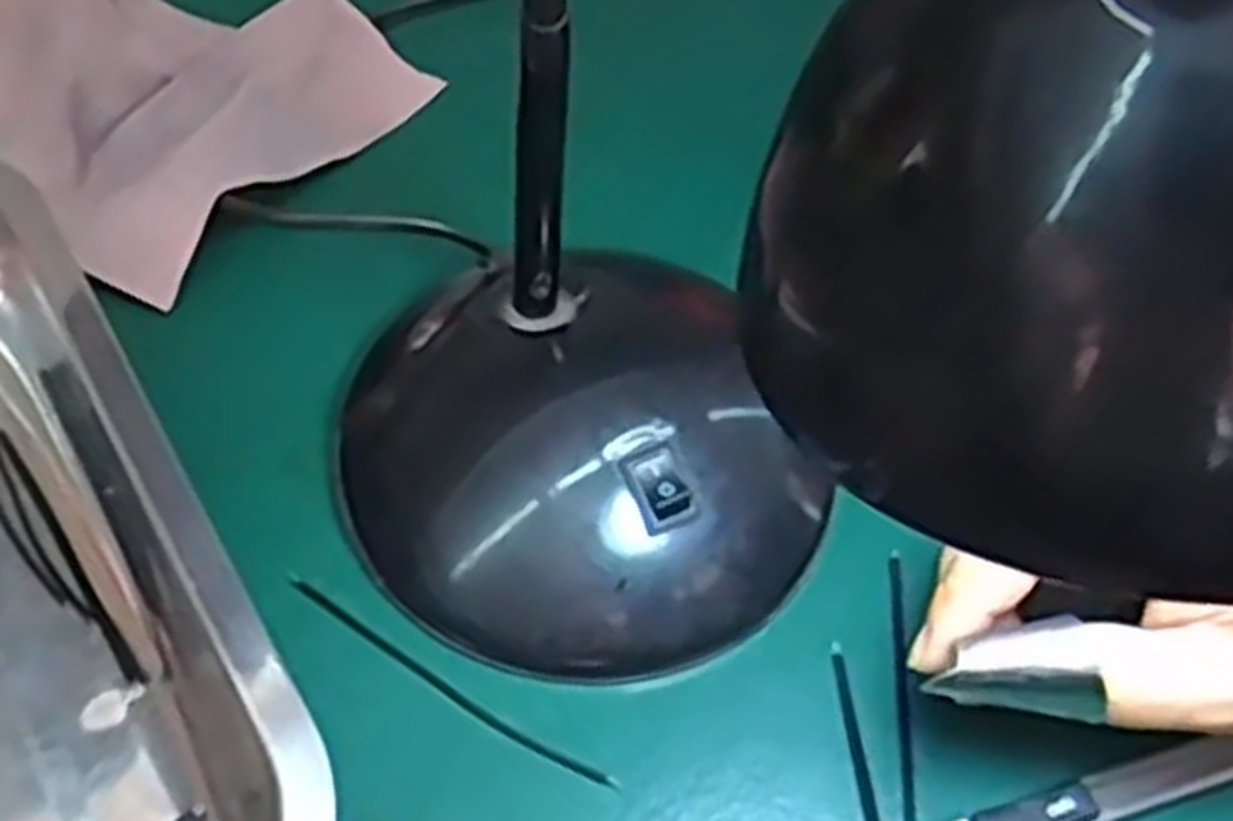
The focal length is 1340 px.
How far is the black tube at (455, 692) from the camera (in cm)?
33.7
